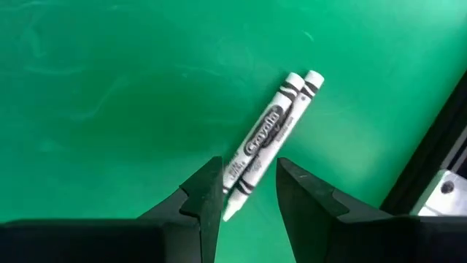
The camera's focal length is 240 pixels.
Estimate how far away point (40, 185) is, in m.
0.10
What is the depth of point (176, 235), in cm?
3.7
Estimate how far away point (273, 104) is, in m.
0.12
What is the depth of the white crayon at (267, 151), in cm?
12.8
